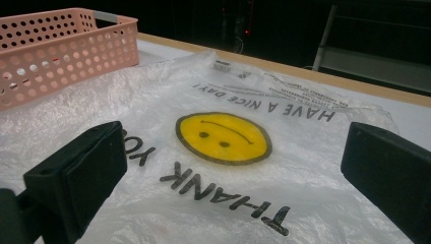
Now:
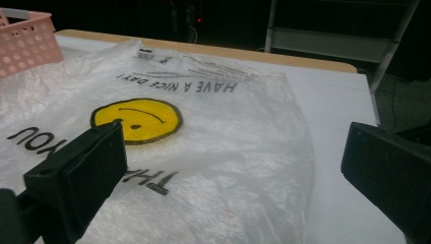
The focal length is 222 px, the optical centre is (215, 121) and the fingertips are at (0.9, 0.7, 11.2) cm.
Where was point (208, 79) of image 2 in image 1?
[298, 103]
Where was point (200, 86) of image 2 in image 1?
[289, 109]
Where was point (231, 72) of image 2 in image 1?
[317, 97]
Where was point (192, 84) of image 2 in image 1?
[278, 106]
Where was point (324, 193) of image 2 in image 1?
out of view
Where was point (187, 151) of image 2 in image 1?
[284, 181]
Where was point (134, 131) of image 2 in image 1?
[224, 149]
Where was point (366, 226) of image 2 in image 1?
out of view
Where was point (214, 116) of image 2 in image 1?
[307, 144]
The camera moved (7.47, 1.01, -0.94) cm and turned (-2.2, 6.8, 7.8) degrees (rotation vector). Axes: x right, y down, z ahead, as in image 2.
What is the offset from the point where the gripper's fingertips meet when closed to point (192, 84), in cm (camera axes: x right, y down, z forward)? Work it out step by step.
In image 1: (278, 106)
Lens distortion: small
Corrected for the turn = (278, 106) rotated by (2.2, -6.8, -7.8) degrees = (247, 91)
Disparity in x = 247 - 192 = 55 px
Pixels from centre = 247 - 215 = 32 px
Depth = (focal length * move right - pixels from centre * move ahead) / disparity = (222 * 7.47 - 32 * (-0.94)) / 55 = (1658.34 - (-30.08)) / 55 = 1688.42 / 55 = 30.7 cm
Right of the camera = (x - centre x) * depth / focal length = (192 - 215) * 30.7 / 222 = -3.2 cm
Down from the camera = (y - centre y) * depth / focal length = (84 - 121) * 30.7 / 222 = -5.1 cm
Offset = (right, down, depth) - fingertips = (-3.2, -5.1, 30.7) - (0.9, 0.7, 11.2) = (-4.1, -5.8, 19.5) cm
Between the fingers? no
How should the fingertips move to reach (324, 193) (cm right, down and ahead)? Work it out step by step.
In image 1: out of view, so can't triangulate
Depth: about 18.4 cm
Right of the camera: about 9.2 cm
Down from the camera: about 6.0 cm
Offset = (right, down, depth) - fingertips = (9.2, 6.0, 18.4) - (0.9, 0.7, 11.2) = (8.3, 5.3, 7.2) cm
Between the fingers? no
